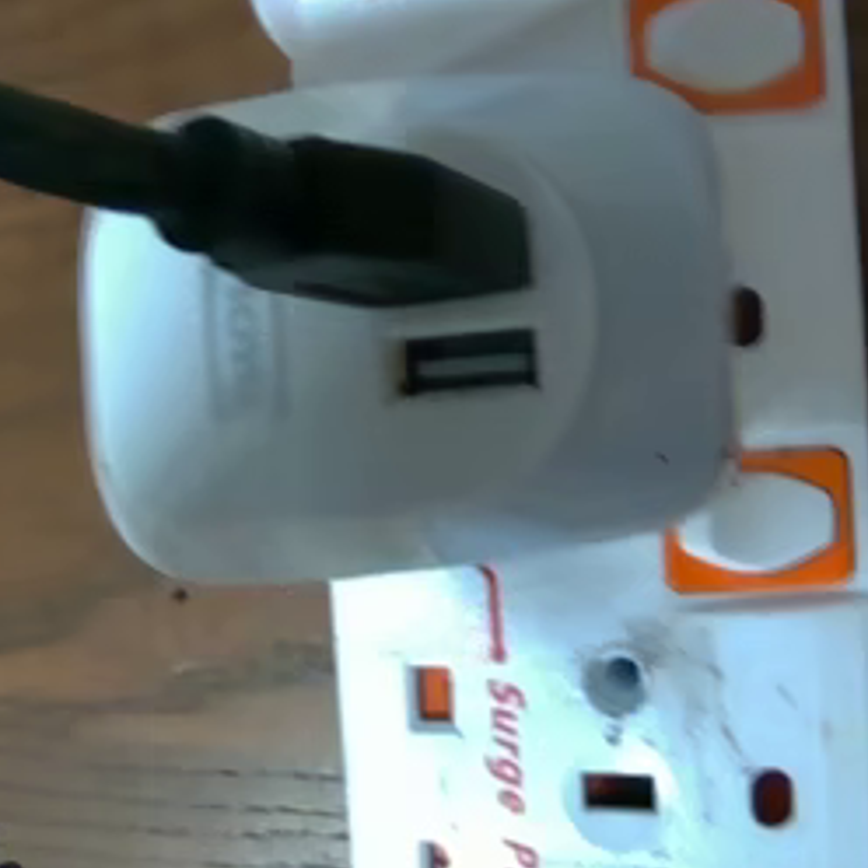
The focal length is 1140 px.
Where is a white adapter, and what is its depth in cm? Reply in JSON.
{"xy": [330, 442], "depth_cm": 10.9}
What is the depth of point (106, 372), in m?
0.121
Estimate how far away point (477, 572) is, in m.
0.140
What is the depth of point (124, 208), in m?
0.068
